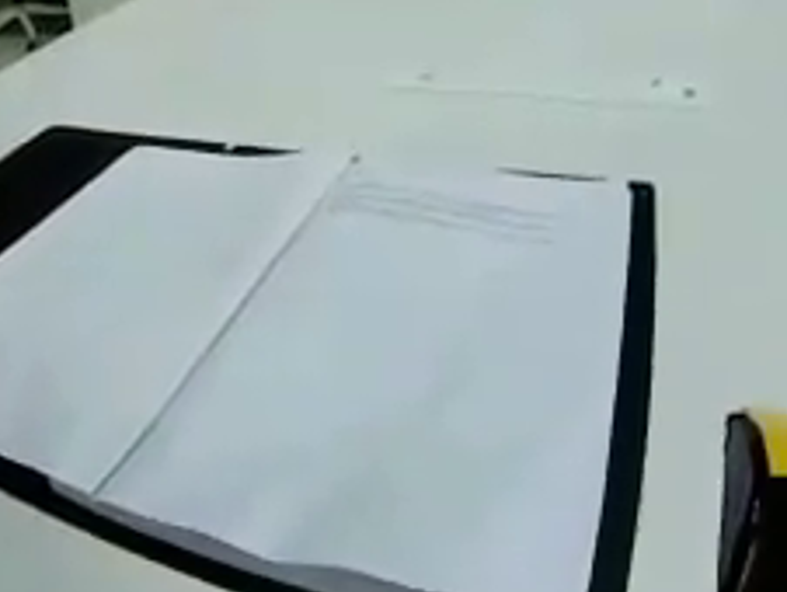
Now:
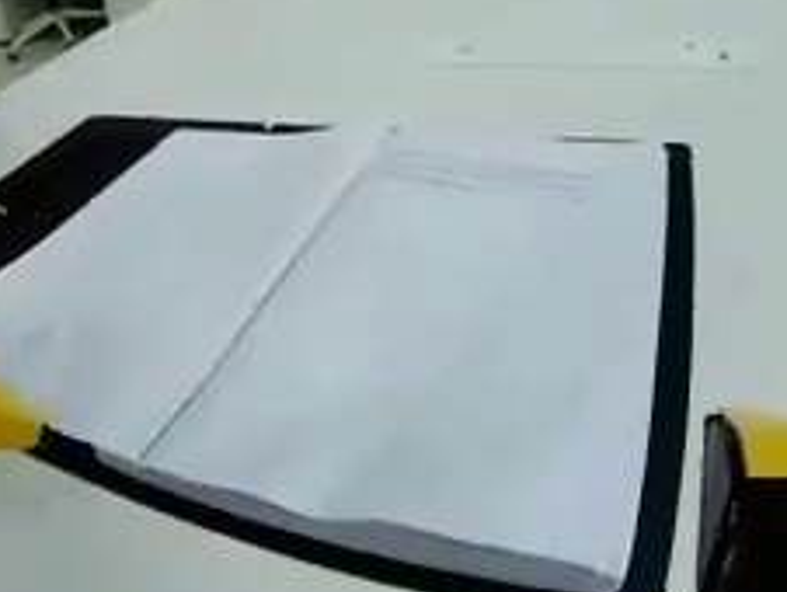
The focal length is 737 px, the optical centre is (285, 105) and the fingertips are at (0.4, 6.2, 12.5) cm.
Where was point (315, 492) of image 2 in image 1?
[272, 534]
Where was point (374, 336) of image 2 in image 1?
[332, 374]
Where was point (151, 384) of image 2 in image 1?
[107, 415]
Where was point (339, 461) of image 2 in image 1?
[297, 503]
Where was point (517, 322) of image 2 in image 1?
[475, 364]
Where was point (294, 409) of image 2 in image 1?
[253, 445]
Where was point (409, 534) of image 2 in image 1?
[365, 580]
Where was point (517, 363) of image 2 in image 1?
[475, 408]
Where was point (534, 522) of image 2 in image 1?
[487, 572]
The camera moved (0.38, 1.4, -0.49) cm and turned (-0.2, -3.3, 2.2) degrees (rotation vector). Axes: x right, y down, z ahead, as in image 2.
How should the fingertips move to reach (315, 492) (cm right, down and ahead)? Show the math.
Same point in image 1: (272, 534)
Lens distortion: too large to triangulate
Depth by eye ≈ 23.5 cm
Right of the camera ≈ 1.0 cm
Down from the camera ≈ 13.7 cm
Offset = (right, down, depth) - fingertips = (1.0, 13.7, 23.5) - (0.4, 6.2, 12.5) = (0.6, 7.5, 11.0) cm
Between the fingers? no
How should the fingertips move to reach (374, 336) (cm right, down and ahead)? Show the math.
Same point in image 1: (332, 374)
Lens distortion: too large to triangulate
Depth by eye ≈ 31.2 cm
Right of the camera ≈ 3.9 cm
Down from the camera ≈ 10.2 cm
Offset = (right, down, depth) - fingertips = (3.9, 10.2, 31.2) - (0.4, 6.2, 12.5) = (3.5, 4.0, 18.7) cm
Between the fingers? no
